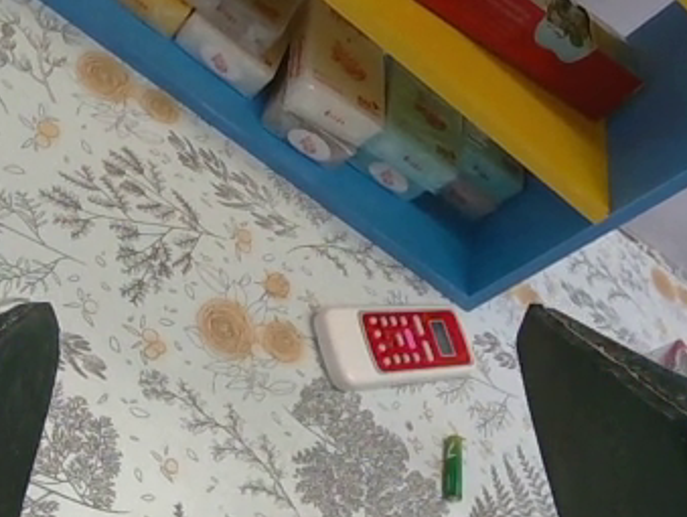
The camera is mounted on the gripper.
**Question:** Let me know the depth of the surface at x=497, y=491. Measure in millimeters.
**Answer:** 556 millimeters from the camera.

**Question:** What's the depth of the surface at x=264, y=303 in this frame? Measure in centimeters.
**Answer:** Estimated at 49.9 centimeters.

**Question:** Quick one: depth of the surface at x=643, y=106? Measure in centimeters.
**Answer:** Approximately 56.9 centimeters.

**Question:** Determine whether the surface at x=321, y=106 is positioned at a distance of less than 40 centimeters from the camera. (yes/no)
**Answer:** no

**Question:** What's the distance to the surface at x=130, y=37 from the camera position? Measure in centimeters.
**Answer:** 51.7 centimeters or so.

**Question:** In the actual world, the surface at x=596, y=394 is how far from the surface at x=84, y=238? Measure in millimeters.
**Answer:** Close to 368 millimeters.

